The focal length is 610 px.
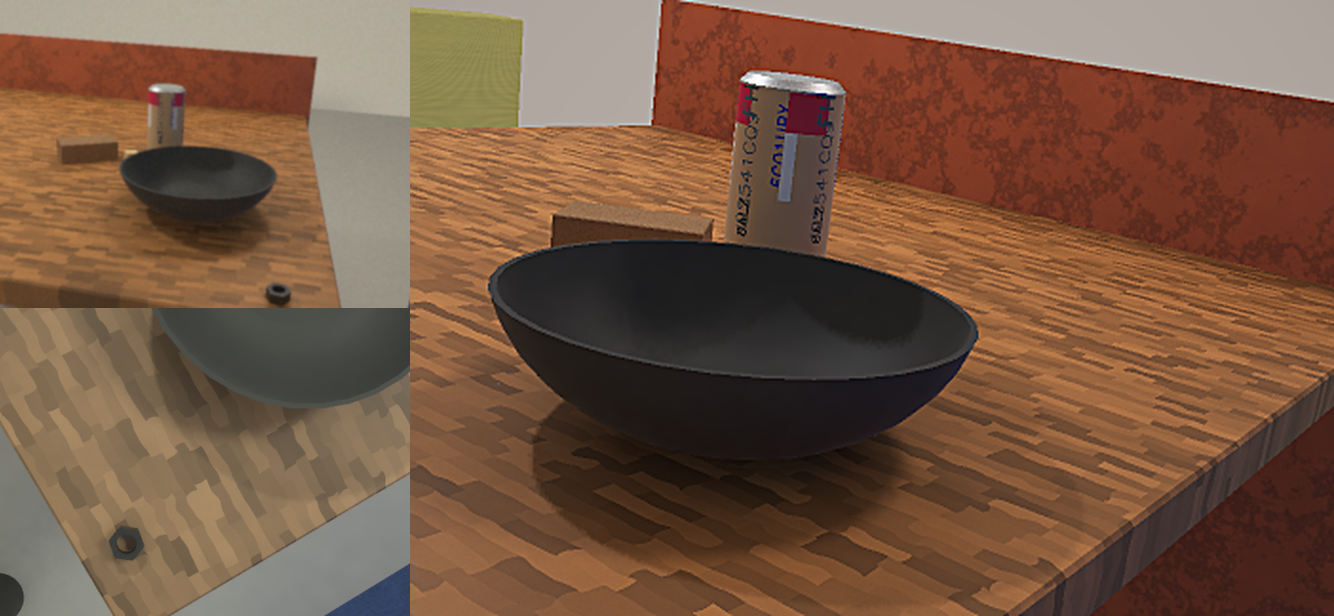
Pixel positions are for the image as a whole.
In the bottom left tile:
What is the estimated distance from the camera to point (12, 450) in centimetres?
107.5

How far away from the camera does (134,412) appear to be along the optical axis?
1.265 feet

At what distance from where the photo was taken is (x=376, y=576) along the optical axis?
1152 mm

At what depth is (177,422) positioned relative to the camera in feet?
1.27

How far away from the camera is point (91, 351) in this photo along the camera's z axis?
38.2 centimetres

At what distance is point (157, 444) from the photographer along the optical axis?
38.8 cm

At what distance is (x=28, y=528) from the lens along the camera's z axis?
1.08 meters

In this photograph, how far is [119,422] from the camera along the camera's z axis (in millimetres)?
385
